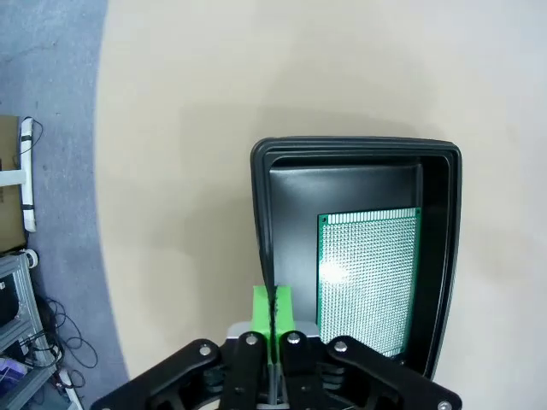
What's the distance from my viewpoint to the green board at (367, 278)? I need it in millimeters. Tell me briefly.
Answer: In this image, the depth of the green board at (367, 278) is roughly 176 mm.
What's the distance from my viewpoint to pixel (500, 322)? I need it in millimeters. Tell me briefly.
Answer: In this image, the depth of pixel (500, 322) is roughly 223 mm.
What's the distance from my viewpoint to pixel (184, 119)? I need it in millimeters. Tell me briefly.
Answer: In this image, the depth of pixel (184, 119) is roughly 191 mm.
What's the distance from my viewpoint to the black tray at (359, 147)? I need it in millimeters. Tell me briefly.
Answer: In this image, the depth of the black tray at (359, 147) is roughly 140 mm.
